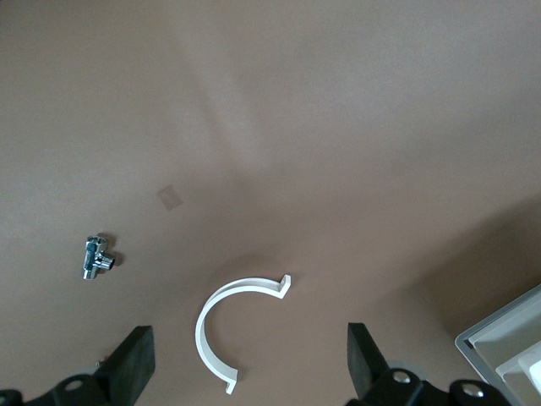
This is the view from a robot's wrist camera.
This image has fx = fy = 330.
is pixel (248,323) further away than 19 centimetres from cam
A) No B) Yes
B
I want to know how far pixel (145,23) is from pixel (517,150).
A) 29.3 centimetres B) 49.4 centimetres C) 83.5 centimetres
B
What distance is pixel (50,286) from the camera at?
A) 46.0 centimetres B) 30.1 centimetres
A
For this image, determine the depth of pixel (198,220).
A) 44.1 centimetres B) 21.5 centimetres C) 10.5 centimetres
A
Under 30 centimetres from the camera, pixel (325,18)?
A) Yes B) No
B
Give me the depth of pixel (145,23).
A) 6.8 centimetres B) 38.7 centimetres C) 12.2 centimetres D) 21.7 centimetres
B
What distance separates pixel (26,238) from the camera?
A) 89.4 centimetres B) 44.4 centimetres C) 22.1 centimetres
B
